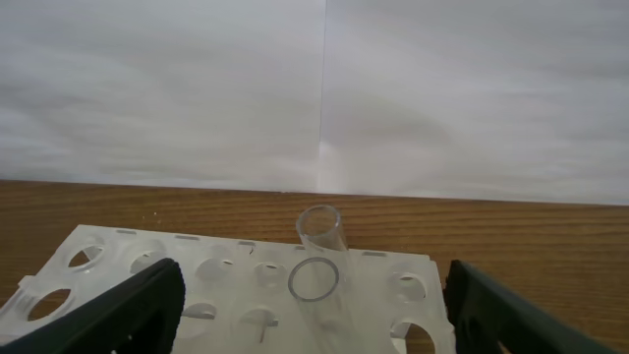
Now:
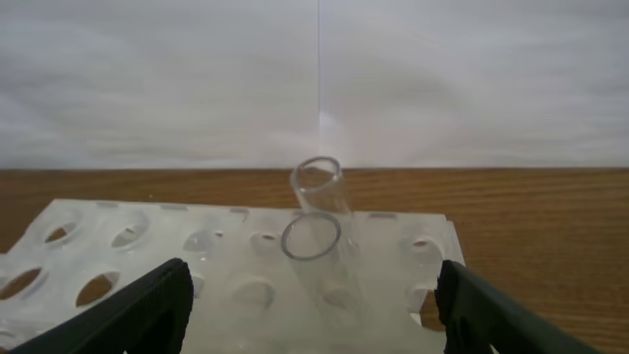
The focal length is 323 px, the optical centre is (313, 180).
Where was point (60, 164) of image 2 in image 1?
[67, 178]
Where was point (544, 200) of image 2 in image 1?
[524, 233]
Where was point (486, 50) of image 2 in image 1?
[474, 96]
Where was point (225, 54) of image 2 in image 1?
[235, 87]
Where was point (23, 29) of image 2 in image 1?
[48, 55]
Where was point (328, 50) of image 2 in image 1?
[330, 89]
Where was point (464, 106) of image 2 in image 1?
[453, 144]
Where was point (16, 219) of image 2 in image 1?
[24, 231]
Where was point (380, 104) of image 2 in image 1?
[376, 138]
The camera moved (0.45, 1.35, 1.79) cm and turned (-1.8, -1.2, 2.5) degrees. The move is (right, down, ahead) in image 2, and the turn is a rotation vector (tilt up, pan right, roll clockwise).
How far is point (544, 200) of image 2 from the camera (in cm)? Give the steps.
Same point in image 1: (524, 233)
Lens distortion: small
Without the rotation = (524, 233) rotated by (1.8, 1.2, -2.5) degrees = (535, 214)
Disparity in y = 214 - 200 = 14 px
Pixels from centre = 214 - 180 = 34 px
Depth = (focal length × move down - pixels from centre × move ahead) / disparity = (323 × 1.35 - 34 × 1.79) / 14 = (436.05 - 60.86) / 14 = 375.19 / 14 = 26.8 cm
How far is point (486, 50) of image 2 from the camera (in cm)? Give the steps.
Same point in image 1: (474, 96)
Lens distortion: small
Without the rotation = (474, 96) rotated by (1.8, 1.2, -2.5) degrees = (480, 77)
Disparity in y = 77 - 50 = 27 px
Pixels from centre = 77 - 180 = -103 px
Depth = (focal length × move down - pixels from centre × move ahead) / disparity = (323 × 1.35 - (-103) × 1.79) / 27 = (436.05 - (-184.37)) / 27 = 620.42 / 27 = 23.0 cm
